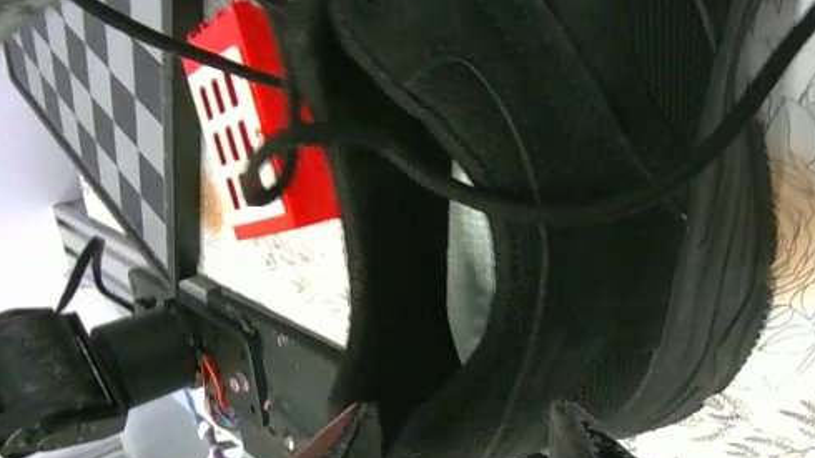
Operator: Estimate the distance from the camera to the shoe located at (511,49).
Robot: 0.138 m
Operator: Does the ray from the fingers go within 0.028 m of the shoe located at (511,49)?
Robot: no
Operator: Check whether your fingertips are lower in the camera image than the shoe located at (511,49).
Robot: yes
